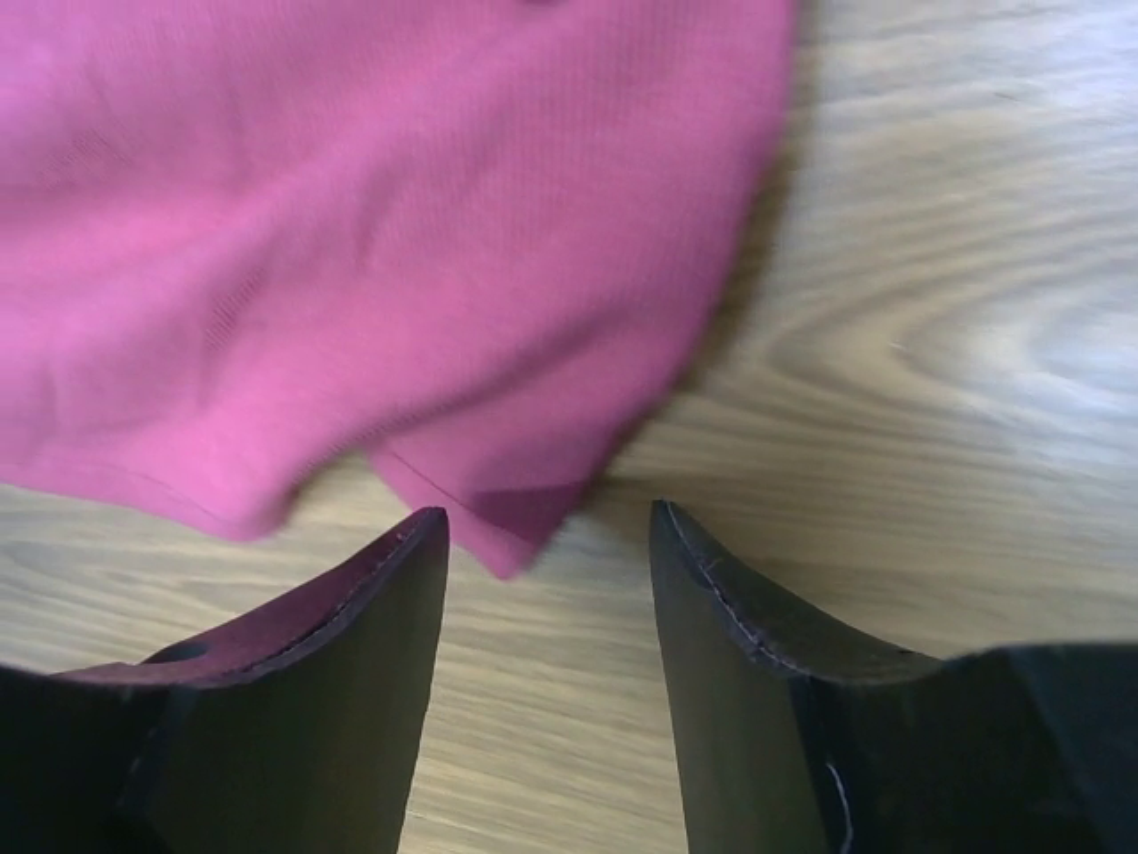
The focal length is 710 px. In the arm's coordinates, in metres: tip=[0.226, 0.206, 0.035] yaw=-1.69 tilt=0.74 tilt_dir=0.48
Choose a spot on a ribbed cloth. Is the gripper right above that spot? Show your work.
Ribbed cloth: at (416, 232)
Spot straight below the gripper: (566, 508)
Gap right in the picture ≈ -0.028 m
Gap up in the picture ≈ 0.060 m
Picture right, in the arm's axes = (cos(yaw), sin(yaw)) = (cos(-1.69), sin(-1.69)) = (-0.119, -0.993)
Picture up, in the arm's axes = (-sin(yaw), cos(yaw)) = (0.993, -0.119)
Move = gap right × picture right + gap up × picture up = -0.028 × (-0.119, -0.993) + 0.060 × (0.993, -0.119) = (0.063, 0.021) m
Target = tip + move = (0.226, 0.206) + (0.063, 0.021) = (0.289, 0.227) m
Distance to move = √(0.063² + 0.021²) = 0.066 m
Lined up (within 0.02 m)? 0.066 ≥ 0.02, so no
